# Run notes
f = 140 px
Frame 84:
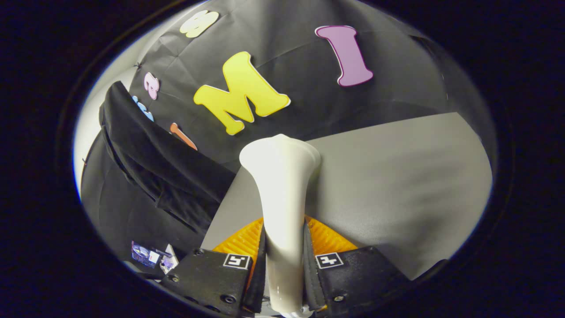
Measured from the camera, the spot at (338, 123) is 53 centimeters away.
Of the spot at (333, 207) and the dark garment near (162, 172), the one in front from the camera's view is the spot at (333, 207).
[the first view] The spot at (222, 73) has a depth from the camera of 38 centimeters.
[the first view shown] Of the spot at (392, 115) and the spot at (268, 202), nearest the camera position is the spot at (268, 202).
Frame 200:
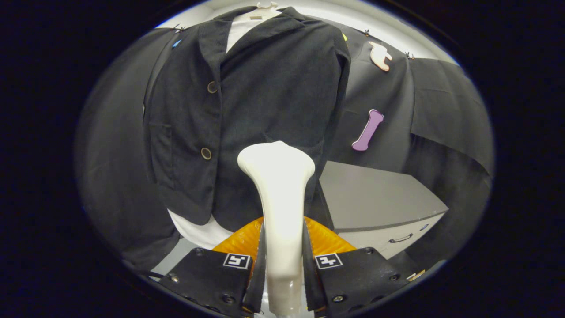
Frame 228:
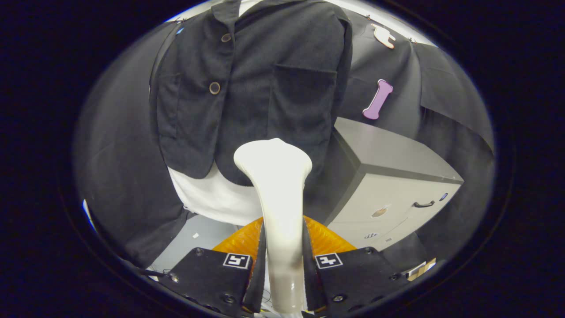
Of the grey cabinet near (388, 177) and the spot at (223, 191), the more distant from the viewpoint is the spot at (223, 191).
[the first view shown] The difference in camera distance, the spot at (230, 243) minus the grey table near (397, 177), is -5 centimeters.
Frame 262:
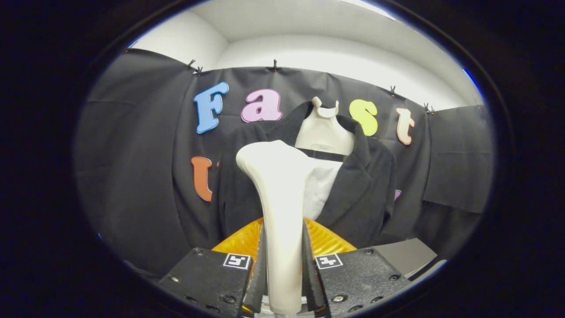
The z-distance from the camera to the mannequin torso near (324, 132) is 28 centimeters.
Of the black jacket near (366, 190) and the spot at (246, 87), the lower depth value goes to the black jacket near (366, 190).
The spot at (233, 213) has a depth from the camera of 25 centimeters.
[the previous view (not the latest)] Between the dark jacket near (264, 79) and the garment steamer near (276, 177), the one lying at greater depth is the dark jacket.
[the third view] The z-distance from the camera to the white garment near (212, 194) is 29 centimeters.
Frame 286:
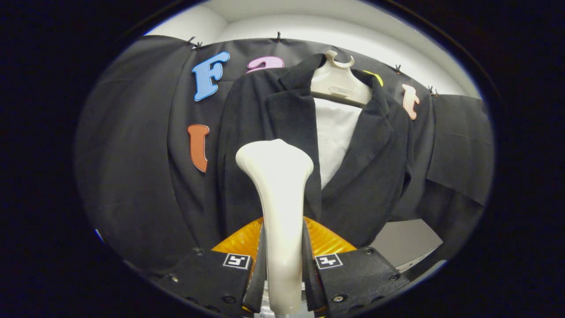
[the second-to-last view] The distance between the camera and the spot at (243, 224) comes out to 25 centimeters.
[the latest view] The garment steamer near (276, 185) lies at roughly 13 centimeters from the camera.
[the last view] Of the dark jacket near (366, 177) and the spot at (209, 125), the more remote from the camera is the spot at (209, 125).
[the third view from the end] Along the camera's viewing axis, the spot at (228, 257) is 6 centimeters out.
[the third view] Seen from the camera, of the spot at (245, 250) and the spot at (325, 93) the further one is the spot at (325, 93).
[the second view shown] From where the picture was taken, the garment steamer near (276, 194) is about 12 centimeters away.
